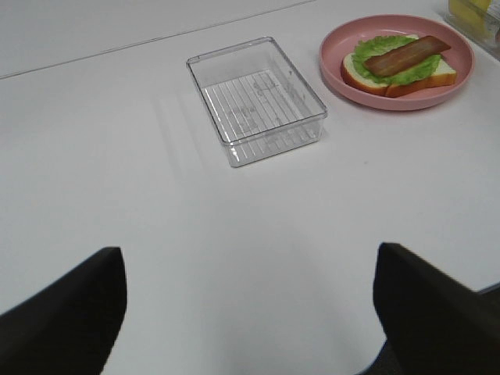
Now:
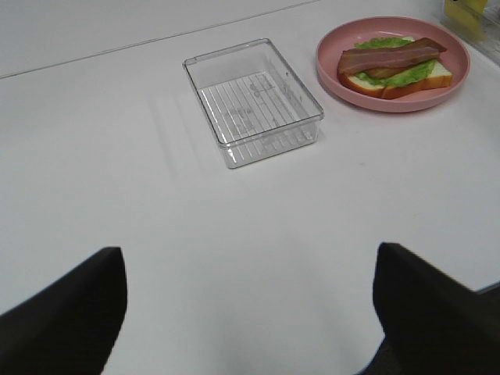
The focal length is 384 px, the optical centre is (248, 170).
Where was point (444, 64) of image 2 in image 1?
[448, 62]
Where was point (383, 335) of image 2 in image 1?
[385, 337]
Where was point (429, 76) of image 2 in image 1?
[433, 74]
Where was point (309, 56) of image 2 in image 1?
[313, 55]
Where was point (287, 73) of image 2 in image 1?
[291, 72]
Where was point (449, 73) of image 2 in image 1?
[453, 71]
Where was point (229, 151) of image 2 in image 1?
[232, 149]
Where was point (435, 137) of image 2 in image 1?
[439, 136]
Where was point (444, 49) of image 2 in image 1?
[449, 47]
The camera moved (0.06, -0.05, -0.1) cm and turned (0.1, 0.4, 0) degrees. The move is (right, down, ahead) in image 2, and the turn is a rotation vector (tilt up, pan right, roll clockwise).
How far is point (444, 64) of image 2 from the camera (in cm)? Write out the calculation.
In image 1: (448, 62)
Lens distortion: small
With the camera's turn undone = (448, 62) rotated by (-0.1, -0.4, 0) degrees = (445, 63)
Disparity in x = 445 − 444 = 1 px, too small to triangulate
Estimated depth ≈ 55.6 cm
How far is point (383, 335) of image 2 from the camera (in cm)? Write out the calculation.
In image 1: (385, 337)
Lens distortion: small
With the camera's turn undone = (385, 337) rotated by (-0.1, -0.4, 0) degrees = (382, 337)
Disparity in y = 337 − 335 = 2 px, too small to triangulate
Estimated depth ≈ 33.8 cm
